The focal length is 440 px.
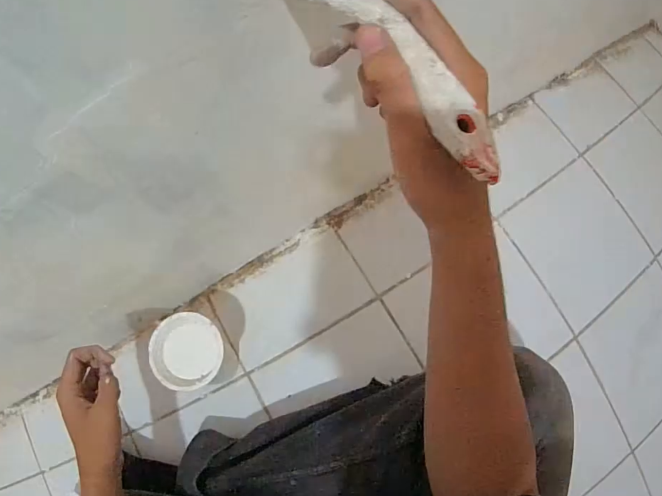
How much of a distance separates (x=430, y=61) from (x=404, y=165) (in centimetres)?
5.5

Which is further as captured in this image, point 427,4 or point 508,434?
point 508,434

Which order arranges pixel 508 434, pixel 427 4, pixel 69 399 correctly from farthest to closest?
pixel 69 399, pixel 508 434, pixel 427 4

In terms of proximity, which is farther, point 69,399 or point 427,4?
point 69,399

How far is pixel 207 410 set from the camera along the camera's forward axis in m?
0.550

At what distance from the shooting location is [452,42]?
197 mm

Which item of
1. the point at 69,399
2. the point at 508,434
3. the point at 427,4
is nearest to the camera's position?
the point at 427,4

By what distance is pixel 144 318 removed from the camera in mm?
568

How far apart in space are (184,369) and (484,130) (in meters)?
0.417

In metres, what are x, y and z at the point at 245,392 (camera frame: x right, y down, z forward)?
(-0.110, 0.195, 0.554)

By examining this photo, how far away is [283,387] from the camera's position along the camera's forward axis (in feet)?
1.798

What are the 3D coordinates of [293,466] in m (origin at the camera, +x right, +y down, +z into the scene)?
(-0.032, 0.229, 0.415)

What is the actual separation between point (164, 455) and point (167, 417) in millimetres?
56

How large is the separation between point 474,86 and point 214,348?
384 millimetres

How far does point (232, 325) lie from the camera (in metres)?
0.585

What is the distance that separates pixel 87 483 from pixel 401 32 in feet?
1.497

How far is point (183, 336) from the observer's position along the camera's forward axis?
47.1 centimetres

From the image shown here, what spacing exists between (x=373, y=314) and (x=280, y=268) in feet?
0.470

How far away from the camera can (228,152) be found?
1.298 ft

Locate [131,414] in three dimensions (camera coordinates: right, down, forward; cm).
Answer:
(-28.5, 24.9, 55.9)

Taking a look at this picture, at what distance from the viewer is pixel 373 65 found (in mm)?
193

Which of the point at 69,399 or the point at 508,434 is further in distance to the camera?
the point at 69,399

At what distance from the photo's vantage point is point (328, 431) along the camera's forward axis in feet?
1.430
